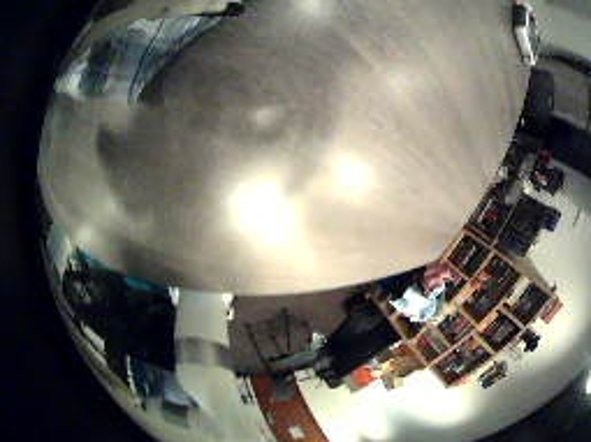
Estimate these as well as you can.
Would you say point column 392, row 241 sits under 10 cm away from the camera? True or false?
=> false
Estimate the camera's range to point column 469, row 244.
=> About 121.0 cm.
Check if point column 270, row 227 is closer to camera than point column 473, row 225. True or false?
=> true
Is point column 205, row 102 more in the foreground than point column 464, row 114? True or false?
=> true
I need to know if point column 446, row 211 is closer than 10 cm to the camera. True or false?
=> false
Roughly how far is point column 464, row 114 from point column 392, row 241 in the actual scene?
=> Roughly 24.7 cm.
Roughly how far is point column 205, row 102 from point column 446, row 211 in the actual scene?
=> Best guess: 41.7 cm.
